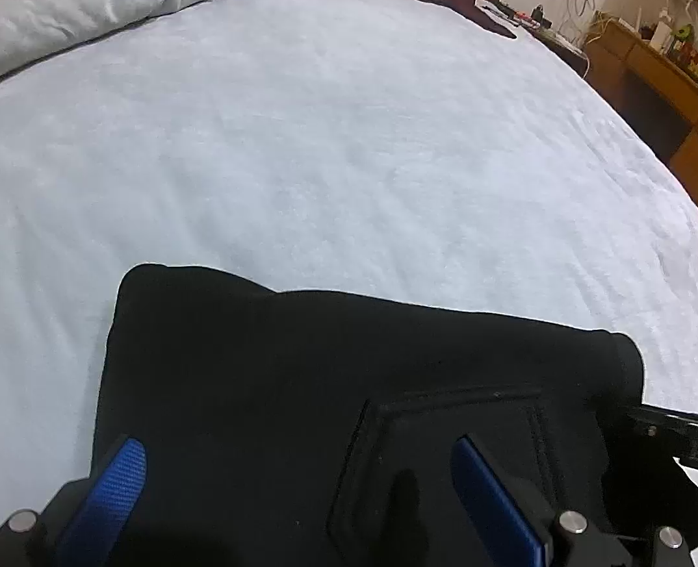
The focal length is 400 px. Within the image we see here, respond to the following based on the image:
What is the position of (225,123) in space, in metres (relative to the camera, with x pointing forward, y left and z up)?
(0.335, 0.107, 0.150)

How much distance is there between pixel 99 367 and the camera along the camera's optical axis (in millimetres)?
169

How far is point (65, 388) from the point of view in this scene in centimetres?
15.6

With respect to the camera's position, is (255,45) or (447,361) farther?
(255,45)

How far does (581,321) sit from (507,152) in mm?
239

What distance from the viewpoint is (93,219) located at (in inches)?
8.99

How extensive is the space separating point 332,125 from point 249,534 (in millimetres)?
355

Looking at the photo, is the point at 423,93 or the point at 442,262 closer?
the point at 442,262

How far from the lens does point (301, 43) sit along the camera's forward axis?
1.706 feet

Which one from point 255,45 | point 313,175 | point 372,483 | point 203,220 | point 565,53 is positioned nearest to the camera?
point 372,483

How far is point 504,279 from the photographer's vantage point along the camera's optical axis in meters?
0.29

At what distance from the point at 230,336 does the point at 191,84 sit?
1.155 ft

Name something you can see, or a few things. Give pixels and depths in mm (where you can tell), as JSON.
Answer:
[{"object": "light blue bed sheet", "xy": [230, 134], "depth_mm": 325}, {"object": "grey duvet", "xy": [68, 4]}]

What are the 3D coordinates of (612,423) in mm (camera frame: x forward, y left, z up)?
(168, -141, -66)

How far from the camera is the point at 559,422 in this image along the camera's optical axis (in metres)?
0.16

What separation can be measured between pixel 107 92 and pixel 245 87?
0.15 m

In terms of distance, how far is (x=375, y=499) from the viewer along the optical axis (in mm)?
122

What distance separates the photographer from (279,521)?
0.11 meters
